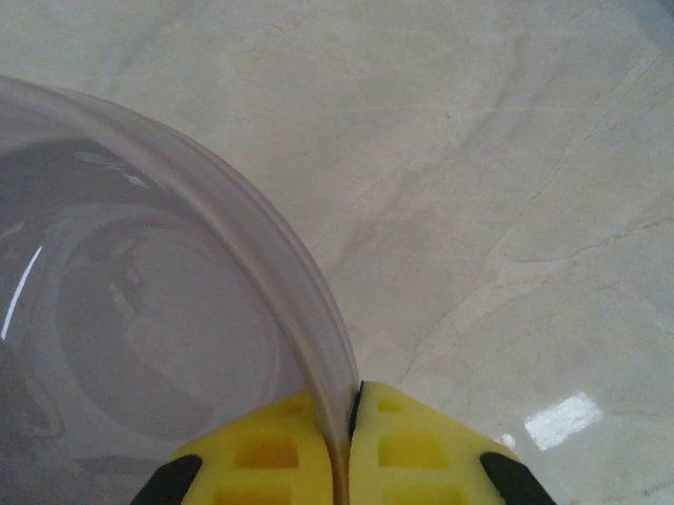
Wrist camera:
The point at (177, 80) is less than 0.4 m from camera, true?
Yes.
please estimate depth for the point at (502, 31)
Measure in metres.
0.205 m.
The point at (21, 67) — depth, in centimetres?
25.3 cm.
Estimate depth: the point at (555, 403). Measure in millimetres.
211 mm.
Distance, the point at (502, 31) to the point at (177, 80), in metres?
0.177 m.
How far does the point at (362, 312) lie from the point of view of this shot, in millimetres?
225 mm.
